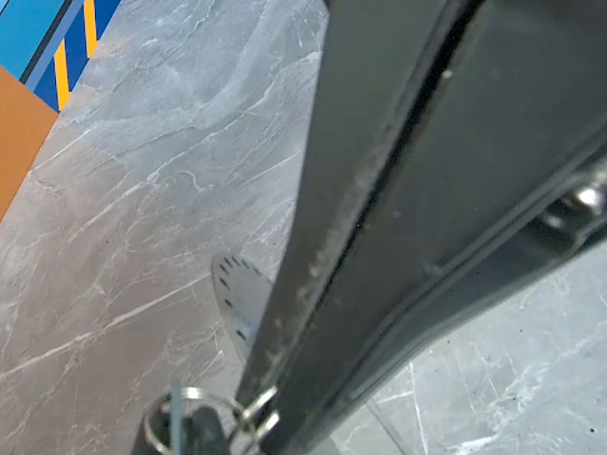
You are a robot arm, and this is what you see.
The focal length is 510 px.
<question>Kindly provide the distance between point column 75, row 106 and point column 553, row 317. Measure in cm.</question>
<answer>Close to 55.1 cm.</answer>
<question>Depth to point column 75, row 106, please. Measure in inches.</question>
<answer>Somewhere near 24.4 in.</answer>
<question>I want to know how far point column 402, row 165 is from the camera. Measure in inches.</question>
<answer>I'd say 3.1 in.</answer>
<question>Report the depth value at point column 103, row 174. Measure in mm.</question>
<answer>It's 565 mm away.</answer>
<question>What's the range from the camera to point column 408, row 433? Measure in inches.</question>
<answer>I'd estimate 15.8 in.</answer>
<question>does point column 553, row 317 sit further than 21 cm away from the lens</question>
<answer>Yes.</answer>
